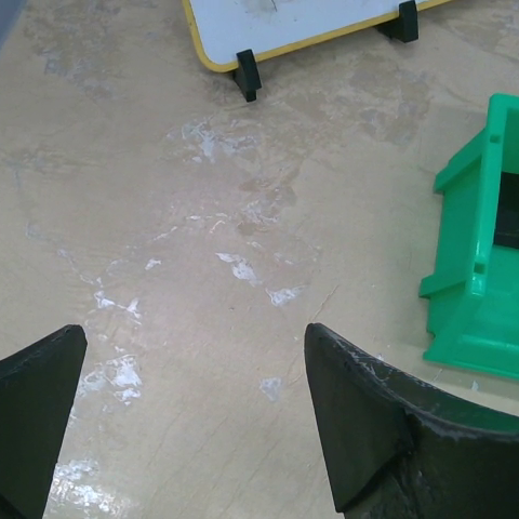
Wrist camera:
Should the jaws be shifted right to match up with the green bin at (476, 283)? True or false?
True
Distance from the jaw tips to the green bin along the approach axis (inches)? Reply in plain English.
Around 3.0 inches to go.
